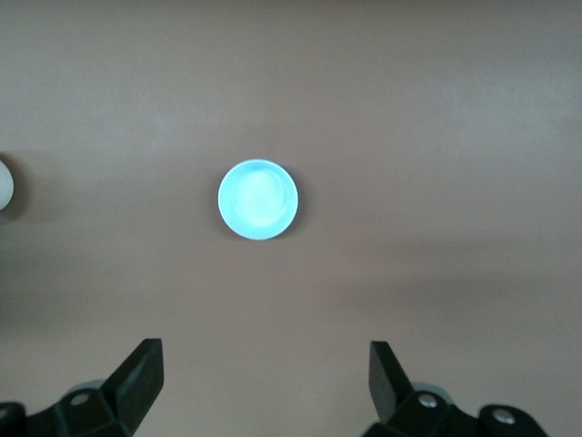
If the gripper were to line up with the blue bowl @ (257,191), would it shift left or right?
left
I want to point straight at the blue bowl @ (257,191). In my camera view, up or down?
up
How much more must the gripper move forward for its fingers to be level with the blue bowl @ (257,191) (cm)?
around 41.1 centimeters
